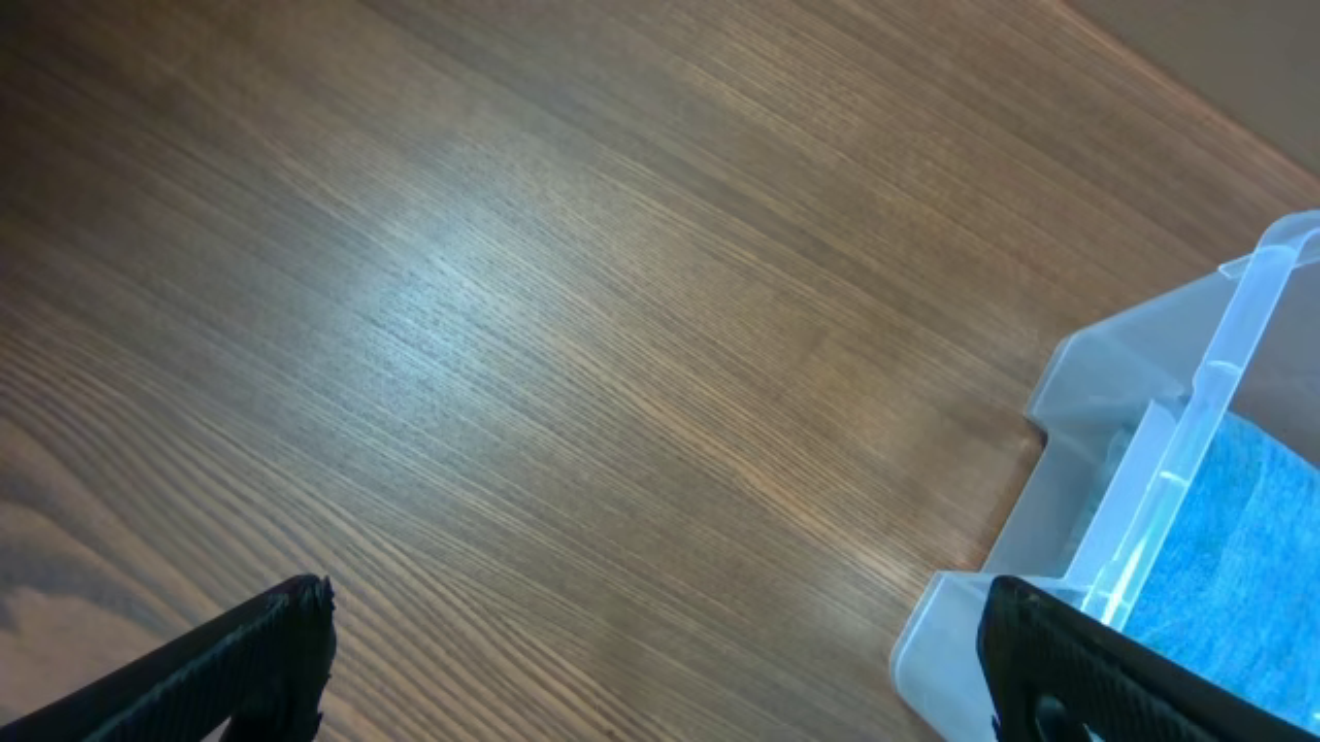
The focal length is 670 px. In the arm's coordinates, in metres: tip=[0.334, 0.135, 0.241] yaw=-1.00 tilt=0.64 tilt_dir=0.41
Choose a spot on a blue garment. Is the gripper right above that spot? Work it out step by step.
Blue garment: at (1226, 611)
Spot straight below the gripper: (601, 522)
Error right in the picture ≈ 0.288 m
Error up in the picture ≈ -0.038 m
Picture right, in the arm's axes = (cos(yaw), sin(yaw)) = (cos(-1.00), sin(-1.00)) = (0.540, -0.841)
Picture up, in the arm's axes = (-sin(yaw), cos(yaw)) = (0.841, 0.540)
Move = error right × picture right + error up × picture up = 0.288 × (0.540, -0.841) + (-0.038) × (0.841, 0.540) = (0.124, -0.263) m
New position = tip + move = (0.334, 0.135) + (0.124, -0.263) = (0.458, -0.128) m
Length of the move = √(0.124² + (-0.263)²) = 0.291 m
Lined up (within 0.02 m)? 0.291 ≥ 0.02, so no
